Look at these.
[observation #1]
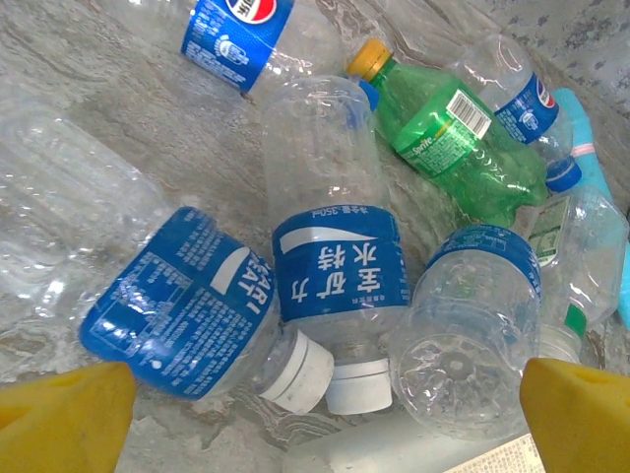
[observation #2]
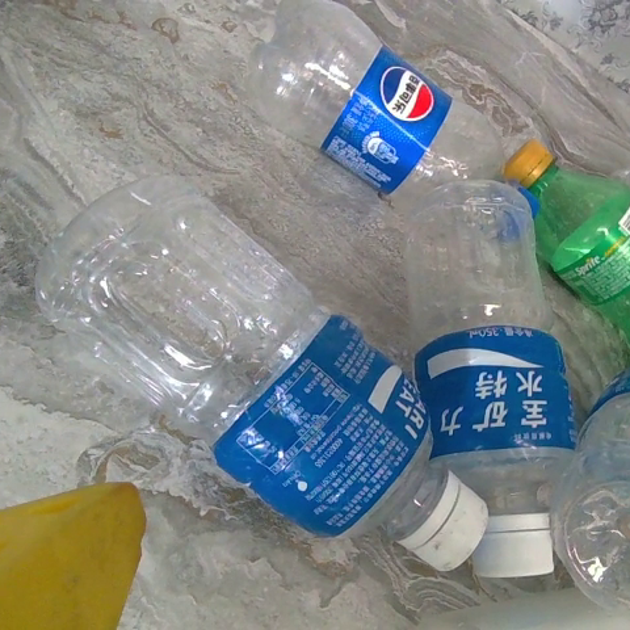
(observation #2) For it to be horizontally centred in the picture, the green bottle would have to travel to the left.
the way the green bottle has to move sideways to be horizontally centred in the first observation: left.
